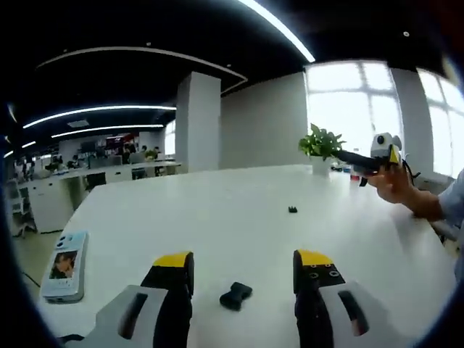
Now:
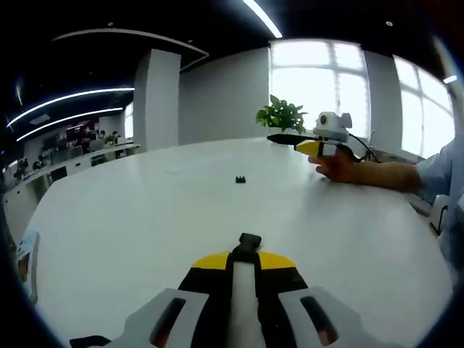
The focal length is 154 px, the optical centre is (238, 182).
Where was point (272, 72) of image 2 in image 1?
[309, 98]
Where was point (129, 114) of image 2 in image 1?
[170, 132]
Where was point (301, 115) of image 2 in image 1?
[340, 144]
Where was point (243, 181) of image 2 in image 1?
[295, 211]
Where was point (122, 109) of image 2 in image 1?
[163, 126]
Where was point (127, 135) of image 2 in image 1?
[167, 152]
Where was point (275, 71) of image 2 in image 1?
[311, 96]
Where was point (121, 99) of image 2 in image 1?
[161, 117]
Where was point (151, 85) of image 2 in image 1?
[193, 107]
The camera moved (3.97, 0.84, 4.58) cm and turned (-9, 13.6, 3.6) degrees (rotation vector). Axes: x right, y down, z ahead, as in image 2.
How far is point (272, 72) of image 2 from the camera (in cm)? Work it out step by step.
Same point in image 1: (309, 98)
Lens distortion: too large to triangulate
Depth by eye ≈ 205.3 cm
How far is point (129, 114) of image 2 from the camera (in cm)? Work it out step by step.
Same point in image 1: (170, 132)
Lens distortion: too large to triangulate
Depth by eye ≈ 442.4 cm
